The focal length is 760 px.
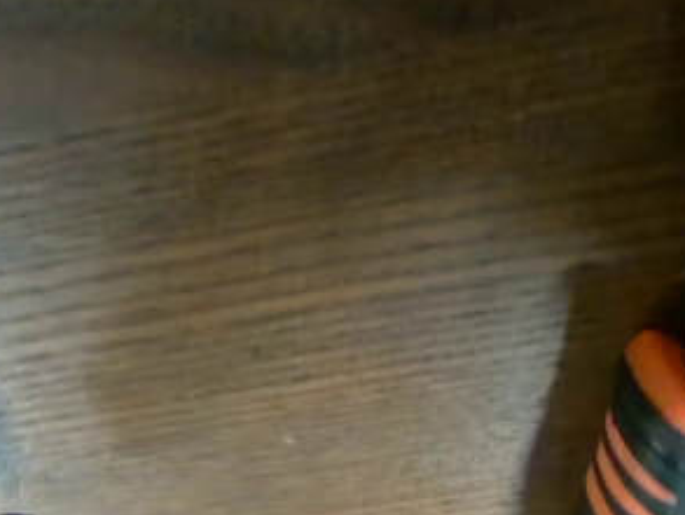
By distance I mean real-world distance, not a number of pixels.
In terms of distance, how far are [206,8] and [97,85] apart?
0.57 inches

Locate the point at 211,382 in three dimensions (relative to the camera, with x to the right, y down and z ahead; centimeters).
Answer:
(-1.7, 1.6, 10.0)

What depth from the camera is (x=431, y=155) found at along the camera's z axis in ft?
0.273

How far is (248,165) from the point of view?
8.5cm

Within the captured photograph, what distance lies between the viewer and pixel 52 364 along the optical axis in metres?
0.100

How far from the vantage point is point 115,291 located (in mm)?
94

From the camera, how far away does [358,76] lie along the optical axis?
0.079 m

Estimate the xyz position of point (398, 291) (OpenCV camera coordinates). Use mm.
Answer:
(7, 4, 92)

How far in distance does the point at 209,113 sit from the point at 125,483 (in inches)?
2.24

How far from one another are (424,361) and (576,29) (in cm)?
4.4

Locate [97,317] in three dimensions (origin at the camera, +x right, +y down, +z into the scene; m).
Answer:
(-0.030, 0.007, 0.096)

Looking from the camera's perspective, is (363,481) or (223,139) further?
(363,481)

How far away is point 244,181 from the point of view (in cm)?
8.6

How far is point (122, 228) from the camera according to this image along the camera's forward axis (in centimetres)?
9.0

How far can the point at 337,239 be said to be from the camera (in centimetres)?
8.9

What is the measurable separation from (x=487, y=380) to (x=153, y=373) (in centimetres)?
4.3

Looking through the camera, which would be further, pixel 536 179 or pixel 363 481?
pixel 363 481

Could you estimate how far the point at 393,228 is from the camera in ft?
0.287

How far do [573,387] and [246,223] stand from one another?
47 millimetres

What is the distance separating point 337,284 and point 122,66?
1.32 inches
